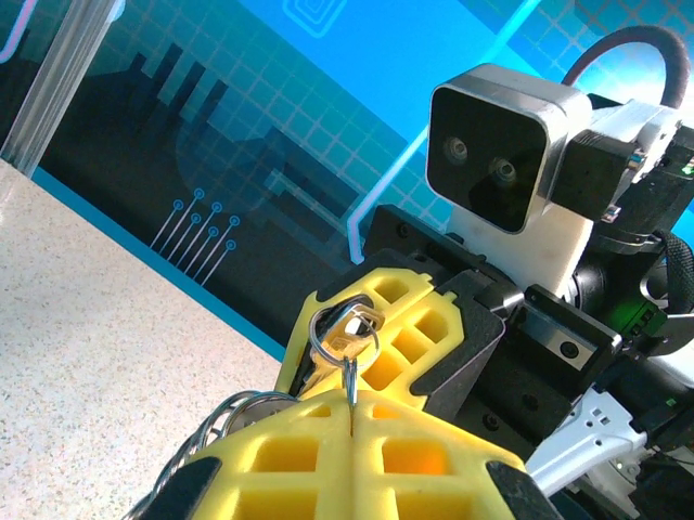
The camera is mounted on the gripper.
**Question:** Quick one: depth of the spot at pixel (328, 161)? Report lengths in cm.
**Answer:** Looks like 67.1 cm.

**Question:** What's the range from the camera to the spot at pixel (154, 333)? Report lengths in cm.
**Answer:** Close to 56.8 cm.

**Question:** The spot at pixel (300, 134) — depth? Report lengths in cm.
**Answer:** Estimated at 66.3 cm.

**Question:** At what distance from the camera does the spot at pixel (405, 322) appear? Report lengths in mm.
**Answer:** About 131 mm.

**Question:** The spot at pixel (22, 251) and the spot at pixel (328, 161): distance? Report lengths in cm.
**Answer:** My estimate is 43.2 cm.

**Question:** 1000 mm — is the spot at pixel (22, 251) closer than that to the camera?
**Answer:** yep

